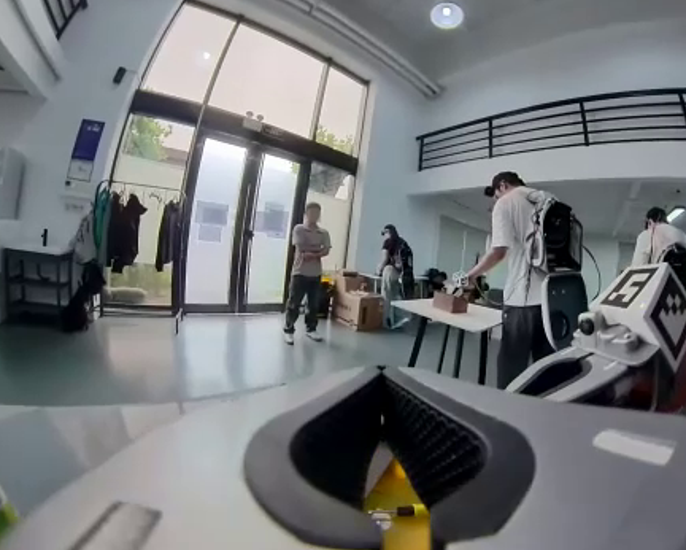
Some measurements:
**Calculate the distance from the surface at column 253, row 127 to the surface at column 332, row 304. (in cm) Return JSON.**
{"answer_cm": 285}

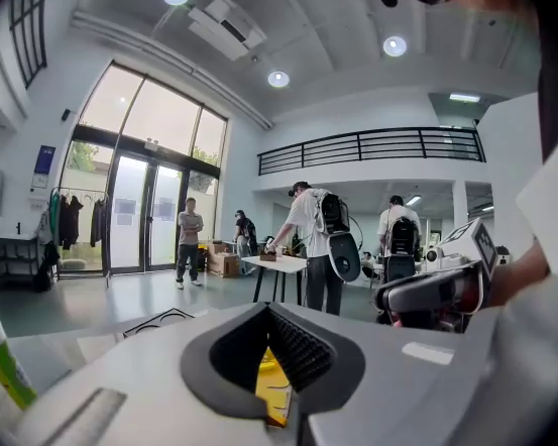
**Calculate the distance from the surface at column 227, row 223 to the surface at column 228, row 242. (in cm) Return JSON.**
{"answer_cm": 62}

